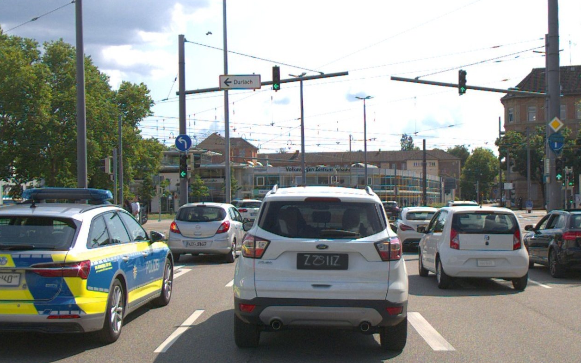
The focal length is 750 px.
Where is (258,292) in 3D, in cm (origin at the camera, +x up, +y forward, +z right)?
(-100, 702, -30)

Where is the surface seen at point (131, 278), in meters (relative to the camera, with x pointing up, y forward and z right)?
(-1.07, 8.67, -1.84)

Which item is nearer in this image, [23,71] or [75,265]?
[75,265]

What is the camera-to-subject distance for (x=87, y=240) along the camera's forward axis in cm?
749

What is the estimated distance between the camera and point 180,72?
27.2 meters

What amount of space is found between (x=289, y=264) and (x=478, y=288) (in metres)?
7.41

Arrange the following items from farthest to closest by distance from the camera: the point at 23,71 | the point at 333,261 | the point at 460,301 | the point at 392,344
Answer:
the point at 23,71 > the point at 460,301 > the point at 392,344 > the point at 333,261

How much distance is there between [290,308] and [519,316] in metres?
4.54

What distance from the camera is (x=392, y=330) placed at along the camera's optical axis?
7430 mm

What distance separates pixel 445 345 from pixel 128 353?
3.34 meters

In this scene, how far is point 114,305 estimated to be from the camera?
26.2 feet

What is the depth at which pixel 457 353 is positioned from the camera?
763 centimetres

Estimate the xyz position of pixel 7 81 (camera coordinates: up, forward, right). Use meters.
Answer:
(9.47, 74.89, -28.11)

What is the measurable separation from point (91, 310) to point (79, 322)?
186 mm

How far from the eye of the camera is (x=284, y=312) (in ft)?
22.7

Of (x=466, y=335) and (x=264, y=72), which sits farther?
(x=264, y=72)

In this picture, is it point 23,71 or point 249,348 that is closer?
point 249,348

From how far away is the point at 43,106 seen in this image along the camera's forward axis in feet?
256

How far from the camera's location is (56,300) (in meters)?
7.05

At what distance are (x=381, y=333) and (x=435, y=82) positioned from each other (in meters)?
21.3

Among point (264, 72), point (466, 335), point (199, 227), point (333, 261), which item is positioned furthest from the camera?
point (264, 72)

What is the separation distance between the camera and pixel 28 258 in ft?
22.9

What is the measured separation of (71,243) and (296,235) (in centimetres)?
218
